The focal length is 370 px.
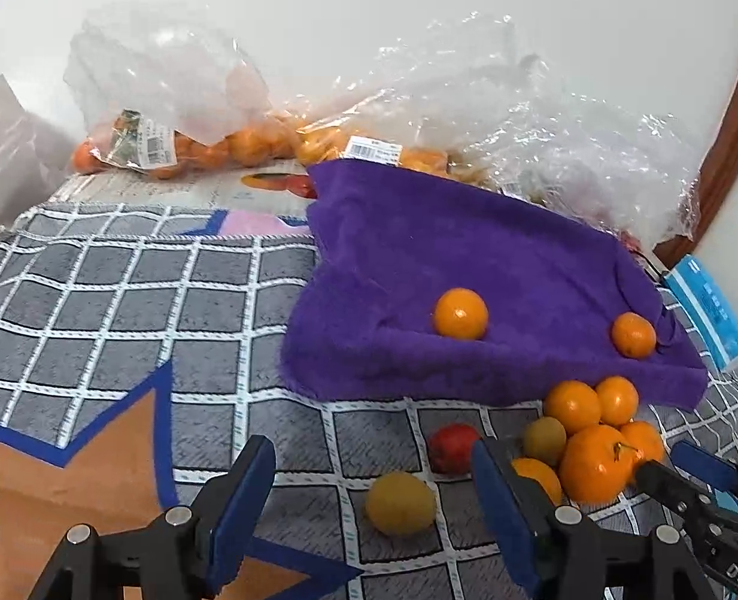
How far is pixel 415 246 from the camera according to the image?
27.7cm

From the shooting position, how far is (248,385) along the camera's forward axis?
0.524 ft

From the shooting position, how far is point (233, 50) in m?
0.236

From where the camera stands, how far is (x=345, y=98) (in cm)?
33.8

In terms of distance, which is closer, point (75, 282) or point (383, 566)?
point (383, 566)

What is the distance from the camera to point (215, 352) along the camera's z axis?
0.171m

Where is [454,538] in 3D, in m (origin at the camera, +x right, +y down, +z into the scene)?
(0.036, 0.098, 0.127)

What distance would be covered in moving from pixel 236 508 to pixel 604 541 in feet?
0.286

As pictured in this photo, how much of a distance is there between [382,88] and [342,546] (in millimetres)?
384

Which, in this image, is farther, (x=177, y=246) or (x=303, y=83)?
(x=303, y=83)

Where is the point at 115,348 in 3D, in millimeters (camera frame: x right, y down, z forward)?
(-132, 21, 157)

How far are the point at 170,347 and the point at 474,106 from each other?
378 millimetres

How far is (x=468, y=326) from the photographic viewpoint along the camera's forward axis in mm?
194

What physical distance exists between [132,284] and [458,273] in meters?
0.224

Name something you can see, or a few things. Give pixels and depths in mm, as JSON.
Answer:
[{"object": "yellow fruit", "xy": [400, 505], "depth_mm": 118}, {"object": "red fruit", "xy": [454, 448], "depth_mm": 145}, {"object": "cloth", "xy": [110, 322], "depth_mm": 168}, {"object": "purple towel", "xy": [469, 244], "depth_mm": 309}]

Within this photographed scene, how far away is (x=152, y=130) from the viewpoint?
248 mm

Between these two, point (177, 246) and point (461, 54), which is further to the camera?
point (461, 54)

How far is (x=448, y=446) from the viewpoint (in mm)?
146
